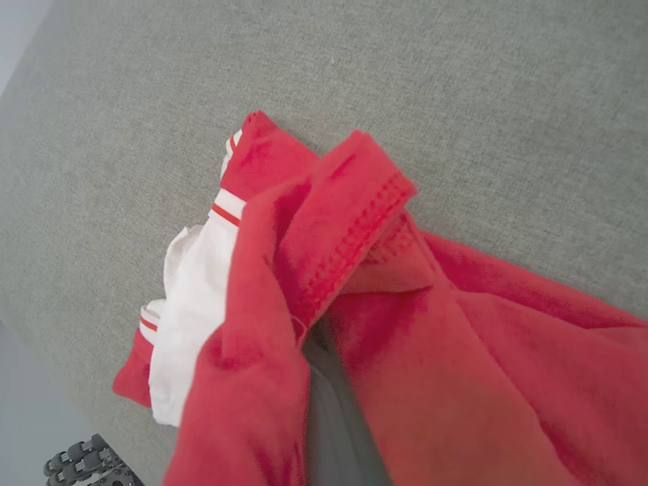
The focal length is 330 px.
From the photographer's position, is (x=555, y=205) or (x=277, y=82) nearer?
(x=555, y=205)

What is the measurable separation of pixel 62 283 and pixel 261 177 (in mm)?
199

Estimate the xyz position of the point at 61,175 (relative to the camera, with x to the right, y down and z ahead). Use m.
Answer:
(-0.217, -0.056, 0.251)

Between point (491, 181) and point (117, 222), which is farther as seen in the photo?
point (117, 222)

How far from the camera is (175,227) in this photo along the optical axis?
0.202 meters

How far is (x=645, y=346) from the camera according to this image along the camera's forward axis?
11.6 cm

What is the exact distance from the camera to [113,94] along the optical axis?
24.9 centimetres

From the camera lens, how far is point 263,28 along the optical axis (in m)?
0.217

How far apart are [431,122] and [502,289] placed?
8.4 cm

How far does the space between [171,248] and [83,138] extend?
0.554ft

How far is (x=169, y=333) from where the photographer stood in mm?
151

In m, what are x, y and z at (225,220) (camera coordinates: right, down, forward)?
(-0.046, -0.010, 0.153)

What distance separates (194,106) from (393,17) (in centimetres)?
13.3

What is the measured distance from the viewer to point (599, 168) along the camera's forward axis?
0.149m

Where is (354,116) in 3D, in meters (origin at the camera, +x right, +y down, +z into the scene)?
(0.016, -0.068, 0.182)

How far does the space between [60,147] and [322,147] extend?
239 mm

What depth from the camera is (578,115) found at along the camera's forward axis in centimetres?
15.6

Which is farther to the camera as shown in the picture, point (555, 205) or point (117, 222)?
point (117, 222)

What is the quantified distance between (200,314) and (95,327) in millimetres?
129

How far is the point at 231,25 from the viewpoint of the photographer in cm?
22.6

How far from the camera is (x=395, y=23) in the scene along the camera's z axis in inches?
7.52
